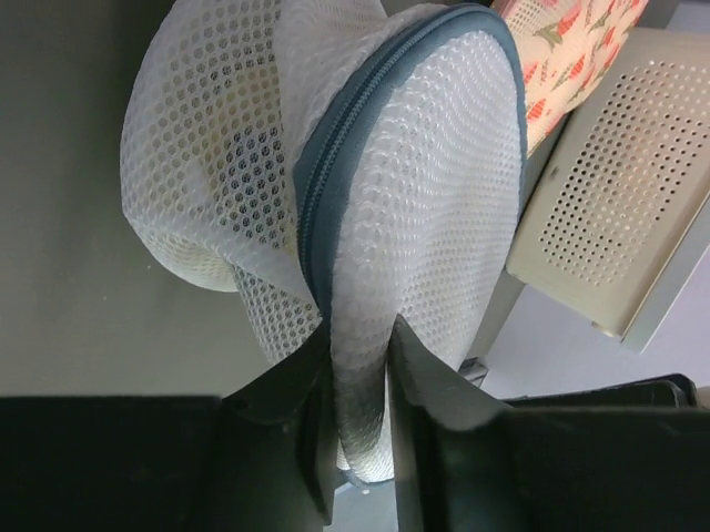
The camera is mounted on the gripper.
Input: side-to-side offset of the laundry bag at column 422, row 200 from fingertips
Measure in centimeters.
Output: 1.7 right
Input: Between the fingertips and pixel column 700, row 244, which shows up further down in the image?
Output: the fingertips
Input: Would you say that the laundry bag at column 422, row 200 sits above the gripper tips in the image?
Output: yes
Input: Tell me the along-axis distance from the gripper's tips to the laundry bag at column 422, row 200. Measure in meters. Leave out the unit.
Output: 0.014
